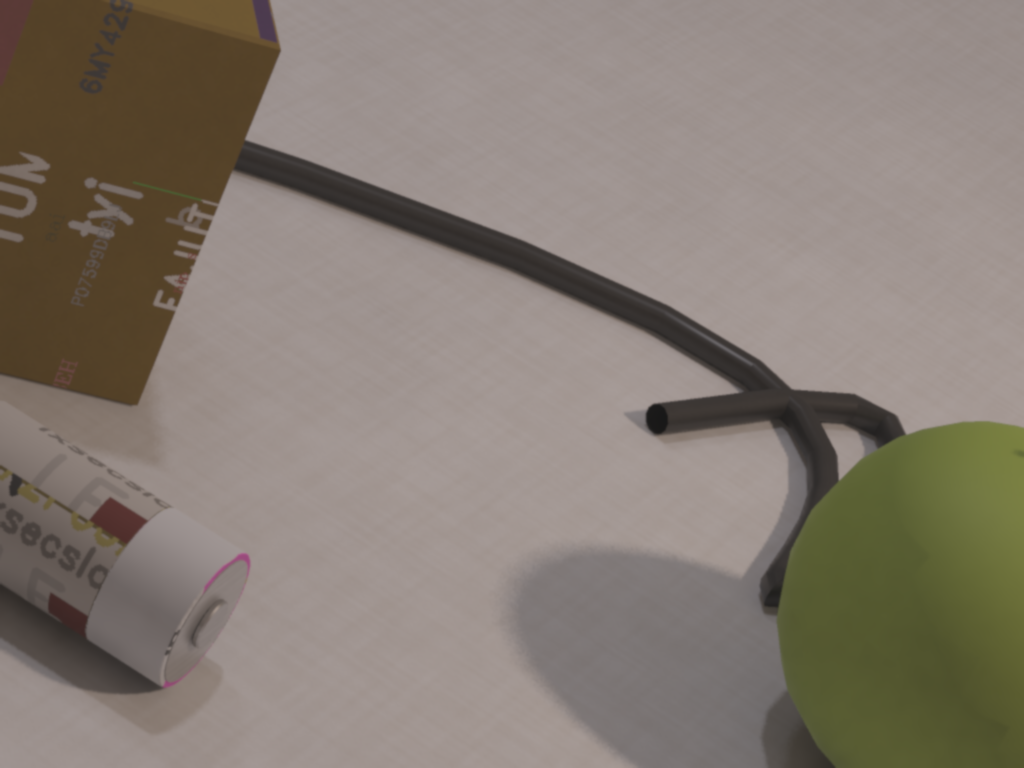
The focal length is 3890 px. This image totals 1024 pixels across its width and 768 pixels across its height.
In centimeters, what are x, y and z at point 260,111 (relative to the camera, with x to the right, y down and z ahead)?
(-5.4, -5.8, 83.3)

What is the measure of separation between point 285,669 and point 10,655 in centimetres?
5.1

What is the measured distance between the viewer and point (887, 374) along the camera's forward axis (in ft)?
2.766

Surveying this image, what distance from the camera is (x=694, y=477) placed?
0.772 meters

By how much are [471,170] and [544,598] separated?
0.162 meters

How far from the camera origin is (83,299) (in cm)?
69.8

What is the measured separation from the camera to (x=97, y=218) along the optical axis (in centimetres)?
68.9

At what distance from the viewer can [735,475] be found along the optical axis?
30.66 inches

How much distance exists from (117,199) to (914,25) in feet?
1.255

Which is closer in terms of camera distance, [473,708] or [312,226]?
[473,708]

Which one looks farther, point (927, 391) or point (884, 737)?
point (927, 391)

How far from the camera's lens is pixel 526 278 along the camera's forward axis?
816 mm

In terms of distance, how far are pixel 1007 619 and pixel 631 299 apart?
7.01 inches

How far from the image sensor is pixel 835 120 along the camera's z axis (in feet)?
3.112

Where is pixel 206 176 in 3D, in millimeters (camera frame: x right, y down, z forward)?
(-54, -37, 688)

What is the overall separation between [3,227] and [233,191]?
116 mm

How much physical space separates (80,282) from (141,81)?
0.138 ft

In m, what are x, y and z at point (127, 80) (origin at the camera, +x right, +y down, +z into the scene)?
(-0.067, -0.053, 0.675)

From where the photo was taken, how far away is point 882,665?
0.663 meters

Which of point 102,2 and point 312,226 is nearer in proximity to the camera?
point 102,2

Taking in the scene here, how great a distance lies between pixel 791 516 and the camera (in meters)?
0.773
